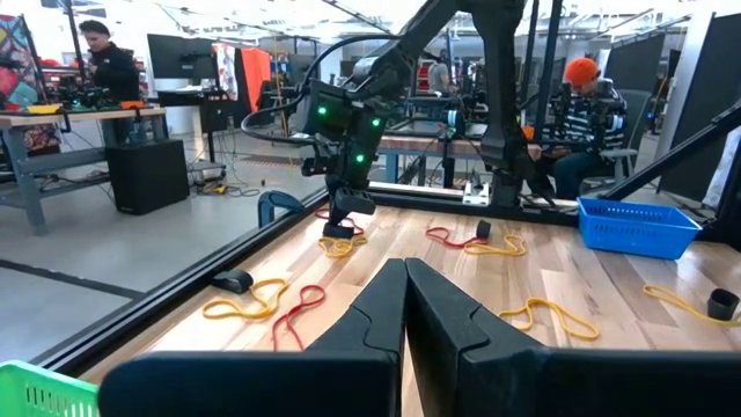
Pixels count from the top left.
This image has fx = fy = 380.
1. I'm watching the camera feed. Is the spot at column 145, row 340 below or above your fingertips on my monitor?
In the image, the spot at column 145, row 340 is below the fingertips.
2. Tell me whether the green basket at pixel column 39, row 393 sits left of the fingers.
yep
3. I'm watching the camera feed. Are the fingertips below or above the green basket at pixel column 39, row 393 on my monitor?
The fingertips appear above the green basket at pixel column 39, row 393 in the photo.
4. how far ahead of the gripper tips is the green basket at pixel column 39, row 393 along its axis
Looks like 9.5 cm.
